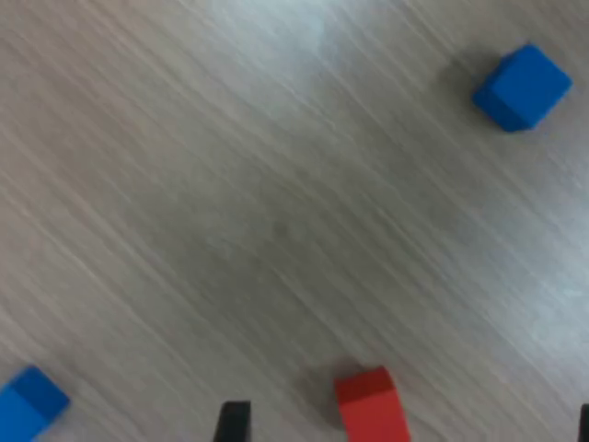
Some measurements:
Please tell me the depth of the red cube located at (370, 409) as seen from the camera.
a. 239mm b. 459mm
a.
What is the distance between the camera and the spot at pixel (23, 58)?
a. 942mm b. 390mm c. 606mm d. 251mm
d.
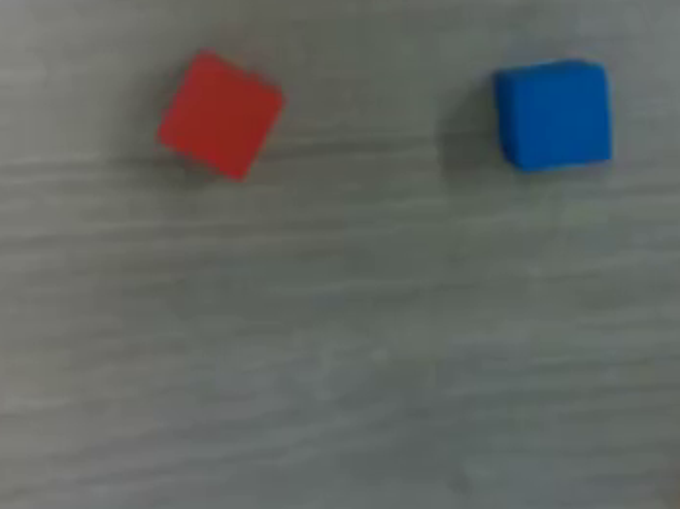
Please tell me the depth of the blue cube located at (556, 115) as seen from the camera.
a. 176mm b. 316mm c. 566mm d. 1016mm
b.
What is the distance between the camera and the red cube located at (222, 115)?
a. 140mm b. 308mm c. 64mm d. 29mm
b.
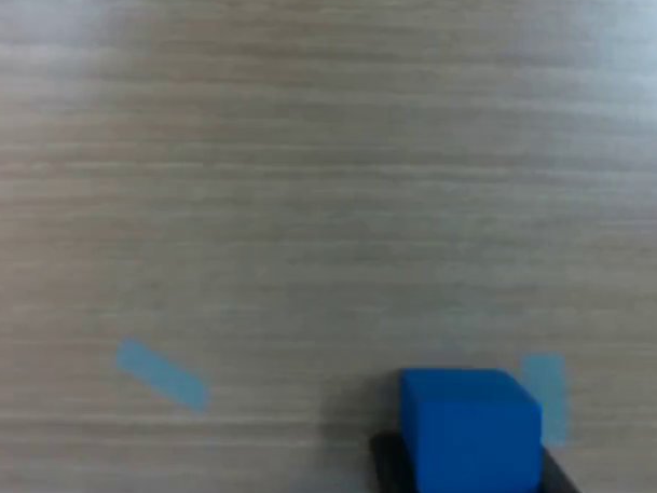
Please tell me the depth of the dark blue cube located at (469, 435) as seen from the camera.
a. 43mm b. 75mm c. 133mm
c.
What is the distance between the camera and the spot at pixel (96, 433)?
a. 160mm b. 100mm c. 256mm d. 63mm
a.
